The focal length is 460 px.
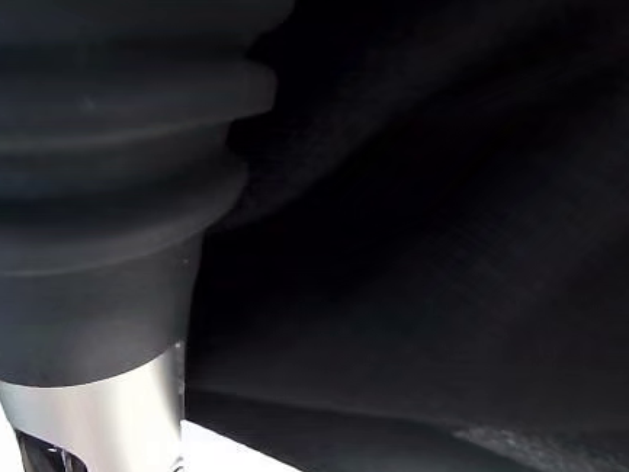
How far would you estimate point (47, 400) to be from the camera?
6.8 cm

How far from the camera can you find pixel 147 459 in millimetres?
73

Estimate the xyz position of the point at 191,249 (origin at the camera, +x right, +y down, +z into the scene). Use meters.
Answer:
(-0.018, 0.002, 0.068)

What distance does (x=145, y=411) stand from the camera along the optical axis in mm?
71

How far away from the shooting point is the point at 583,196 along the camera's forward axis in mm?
73

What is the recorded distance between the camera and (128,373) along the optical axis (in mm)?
68

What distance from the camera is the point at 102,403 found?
6.8 cm

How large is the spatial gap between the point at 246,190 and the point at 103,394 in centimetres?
3.9

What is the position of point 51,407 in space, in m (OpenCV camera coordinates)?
(-0.041, 0.026, 0.068)

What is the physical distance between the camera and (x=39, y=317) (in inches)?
2.46

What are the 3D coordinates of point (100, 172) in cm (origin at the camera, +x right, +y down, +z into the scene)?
(-2.5, -0.7, 5.6)

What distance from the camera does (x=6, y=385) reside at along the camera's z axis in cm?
7.1

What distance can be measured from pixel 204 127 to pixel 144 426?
0.048 m

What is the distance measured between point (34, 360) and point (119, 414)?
15mm

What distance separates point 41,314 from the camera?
6.2cm
